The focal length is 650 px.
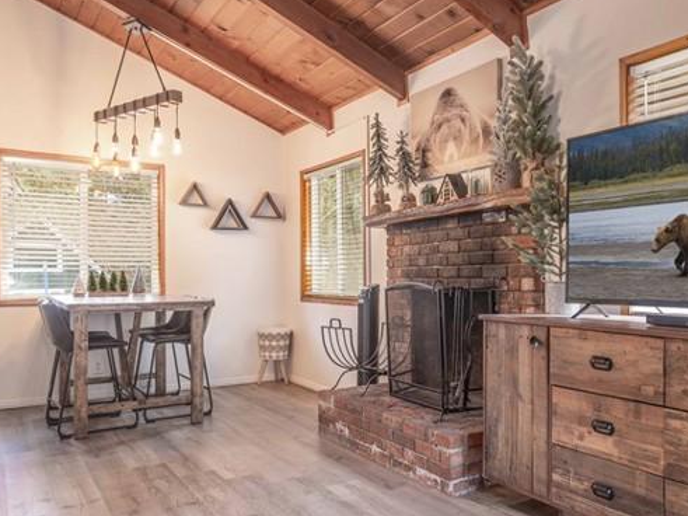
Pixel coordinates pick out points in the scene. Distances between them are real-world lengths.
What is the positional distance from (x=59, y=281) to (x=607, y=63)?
4684 mm

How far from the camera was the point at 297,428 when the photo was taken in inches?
179

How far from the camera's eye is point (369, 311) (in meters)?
4.81

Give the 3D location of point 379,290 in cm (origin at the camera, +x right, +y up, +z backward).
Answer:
(29, -25, -486)

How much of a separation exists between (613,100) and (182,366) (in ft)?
14.9

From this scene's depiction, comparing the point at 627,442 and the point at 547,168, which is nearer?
the point at 627,442

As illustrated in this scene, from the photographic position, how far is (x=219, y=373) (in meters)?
6.31

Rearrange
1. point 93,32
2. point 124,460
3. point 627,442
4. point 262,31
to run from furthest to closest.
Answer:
point 93,32
point 262,31
point 124,460
point 627,442

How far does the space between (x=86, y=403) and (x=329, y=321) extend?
6.42 feet

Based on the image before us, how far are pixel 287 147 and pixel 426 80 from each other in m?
2.37

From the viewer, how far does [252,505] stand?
311 cm

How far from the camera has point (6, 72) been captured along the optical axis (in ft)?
18.6

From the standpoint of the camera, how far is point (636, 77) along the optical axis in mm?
2980

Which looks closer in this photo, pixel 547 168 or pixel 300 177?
pixel 547 168

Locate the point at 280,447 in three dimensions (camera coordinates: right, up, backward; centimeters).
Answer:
(-36, -117, -407)

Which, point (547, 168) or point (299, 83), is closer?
point (547, 168)

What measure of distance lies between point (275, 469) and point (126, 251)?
3038mm

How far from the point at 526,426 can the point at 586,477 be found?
37cm

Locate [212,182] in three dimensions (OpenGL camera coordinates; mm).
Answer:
(-1163, 684, -6327)

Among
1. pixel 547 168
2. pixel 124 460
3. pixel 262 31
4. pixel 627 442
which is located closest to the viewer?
pixel 627 442

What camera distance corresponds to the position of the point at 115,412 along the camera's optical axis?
15.6 ft

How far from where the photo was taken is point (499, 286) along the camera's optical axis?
141 inches

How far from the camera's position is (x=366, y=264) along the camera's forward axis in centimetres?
516
